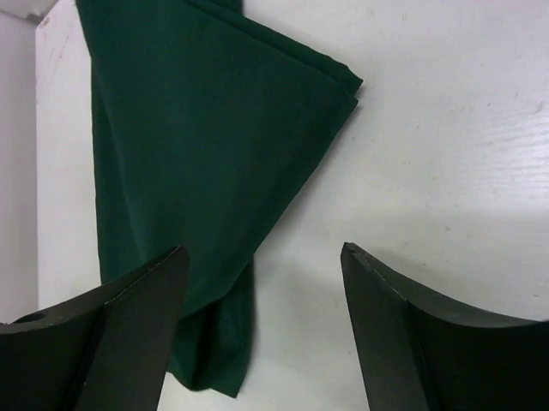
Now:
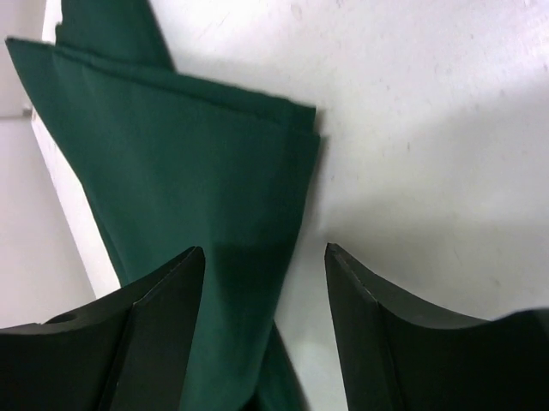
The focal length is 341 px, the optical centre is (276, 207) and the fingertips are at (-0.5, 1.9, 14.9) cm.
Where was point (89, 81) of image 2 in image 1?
[161, 3]
